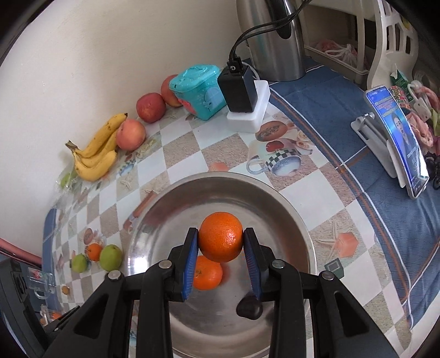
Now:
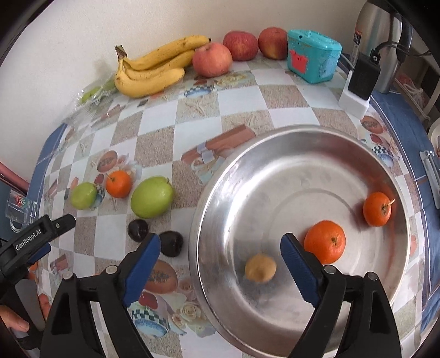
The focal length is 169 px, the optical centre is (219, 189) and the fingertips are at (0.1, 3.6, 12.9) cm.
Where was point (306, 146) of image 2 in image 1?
[193, 194]
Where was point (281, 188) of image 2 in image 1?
[178, 235]
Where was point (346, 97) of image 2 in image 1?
[230, 121]
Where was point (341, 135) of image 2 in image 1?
[211, 175]
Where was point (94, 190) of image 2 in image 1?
[84, 258]
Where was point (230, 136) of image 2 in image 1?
[145, 203]
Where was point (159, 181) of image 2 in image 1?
[108, 249]
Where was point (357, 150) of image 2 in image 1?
[231, 182]
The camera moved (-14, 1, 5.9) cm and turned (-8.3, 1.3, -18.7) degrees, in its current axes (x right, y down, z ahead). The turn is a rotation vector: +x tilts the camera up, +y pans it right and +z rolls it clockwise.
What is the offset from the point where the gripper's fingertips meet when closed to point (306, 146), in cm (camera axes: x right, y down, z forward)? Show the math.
Match in image 1: (193, 194)
Lens distortion: too large to triangulate
Estimated depth ≈ 16.1 cm
Right of the camera ≈ 9.4 cm
Down from the camera ≈ -4.6 cm
Offset = (right, down, depth) - fingertips = (9.4, -4.6, 16.1) - (0.1, 3.6, 12.9) = (9.3, -8.2, 3.2) cm
If I closed now, would that point be between the fingertips? no
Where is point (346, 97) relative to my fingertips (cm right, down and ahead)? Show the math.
Match in image 1: (230, 121)
Lens distortion: too large to triangulate
Estimated depth ≈ 17.2 cm
Right of the camera ≈ 19.2 cm
Down from the camera ≈ -13.9 cm
Offset = (right, down, depth) - fingertips = (19.2, -13.9, 17.2) - (0.1, 3.6, 12.9) = (19.1, -17.5, 4.3) cm
If I closed now, would that point be between the fingertips? no
